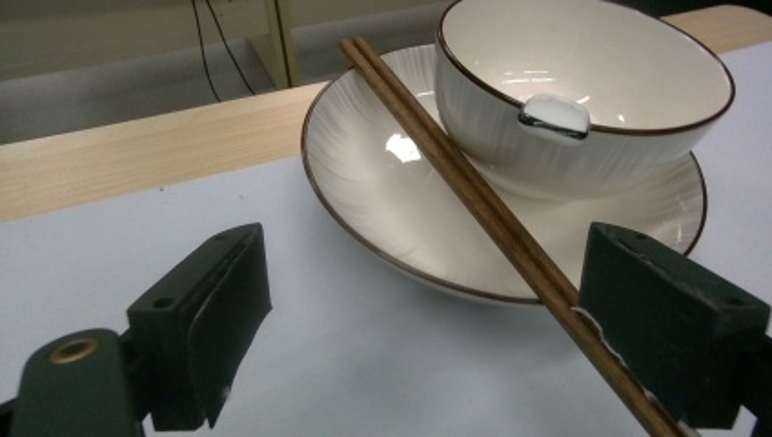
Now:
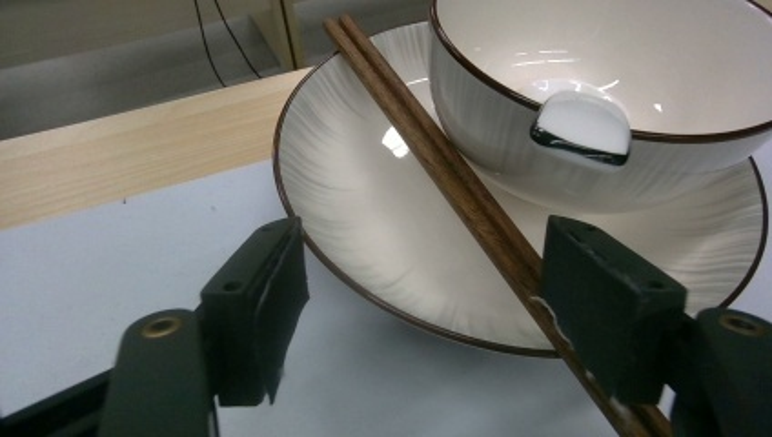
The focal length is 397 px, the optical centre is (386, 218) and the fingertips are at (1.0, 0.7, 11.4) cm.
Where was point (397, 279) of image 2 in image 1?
[408, 252]
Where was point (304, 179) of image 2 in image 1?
[328, 171]
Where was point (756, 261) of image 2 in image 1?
[697, 237]
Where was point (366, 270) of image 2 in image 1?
[383, 244]
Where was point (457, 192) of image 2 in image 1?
[458, 179]
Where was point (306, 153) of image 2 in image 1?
[327, 151]
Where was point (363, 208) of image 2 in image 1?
[375, 197]
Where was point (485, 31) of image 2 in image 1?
[481, 51]
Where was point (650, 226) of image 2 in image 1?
[617, 216]
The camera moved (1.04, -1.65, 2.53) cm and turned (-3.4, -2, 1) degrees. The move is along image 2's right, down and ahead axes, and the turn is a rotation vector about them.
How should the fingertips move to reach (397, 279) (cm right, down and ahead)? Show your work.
Same point in image 1: (408, 252)
Lens distortion: small
With the camera's turn undone = (408, 252) rotated by (3.4, 2, -1) degrees = (422, 228)
Parallax in y = 228 - 279 = -51 px
Pixels from centre = 228 - 218 = 10 px
Depth = (focal length * move down - pixels from centre * move ahead) / parallax = (397 * (-1.65) - 10 * 2.53) / (-51) = (-655.05 - 25.3) / (-51) = -680.35 / (-51) = 13.3 cm
Right of the camera = (x - centre x) * depth / focal length = (397 - 386) * 13.3 / 397 = 0.4 cm
Down from the camera = (y - centre y) * depth / focal length = (279 - 218) * 13.3 / 397 = 2.0 cm
Offset = (right, down, depth) - fingertips = (0.4, 2.0, 13.3) - (1.0, 0.7, 11.4) = (-0.6, 1.3, 1.9) cm
Between the fingers? no
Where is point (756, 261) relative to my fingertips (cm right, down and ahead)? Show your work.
Same point in image 1: (697, 237)
Lens distortion: small
With the camera's turn undone = (697, 237) rotated by (3.4, 2, -1) degrees = (720, 208)
Parallax in y = 208 - 261 = -53 px
Pixels from centre = 208 - 218 = -10 px
Depth = (focal length * move down - pixels from centre * move ahead) / parallax = (397 * (-1.65) - (-10) * 2.53) / (-53) = (-655.05 - (-25.3)) / (-53) = -629.75 / (-53) = 11.9 cm
Right of the camera = (x - centre x) * depth / focal length = (756 - 386) * 11.9 / 397 = 11.1 cm
Down from the camera = (y - centre y) * depth / focal length = (261 - 218) * 11.9 / 397 = 1.3 cm
Offset = (right, down, depth) - fingertips = (11.1, 1.3, 11.9) - (1.0, 0.7, 11.4) = (10.1, 0.6, 0.5) cm
Between the fingers? no
